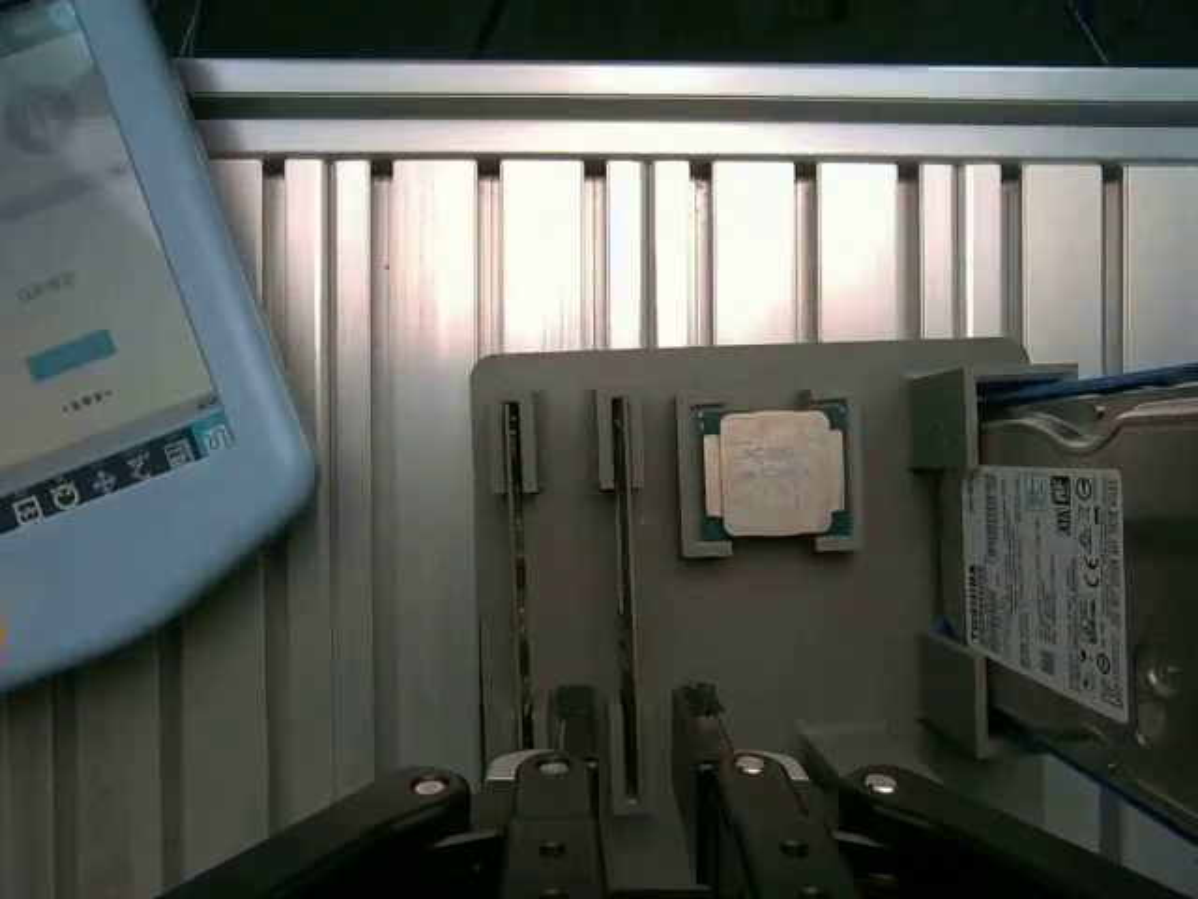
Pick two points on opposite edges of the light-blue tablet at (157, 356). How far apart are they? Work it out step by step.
Physical span ≈ 19.0 cm
Opposite edges: (157, 42), (157, 624)
Span in pixels = 624 − 42 = 582 px
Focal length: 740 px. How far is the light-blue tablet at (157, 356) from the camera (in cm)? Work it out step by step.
Distance from the camera = focal length × physical span ÷ span in pixels = 740 × 19.0 ÷ 582 = 24.2 cm
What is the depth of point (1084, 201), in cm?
28.0
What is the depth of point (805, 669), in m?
0.270
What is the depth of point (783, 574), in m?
0.270
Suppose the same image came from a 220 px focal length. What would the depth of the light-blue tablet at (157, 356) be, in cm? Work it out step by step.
Distance from the camera = focal length × physical span ÷ span in pixels = 220 × 19.0 ÷ 582 = 7.2 cm
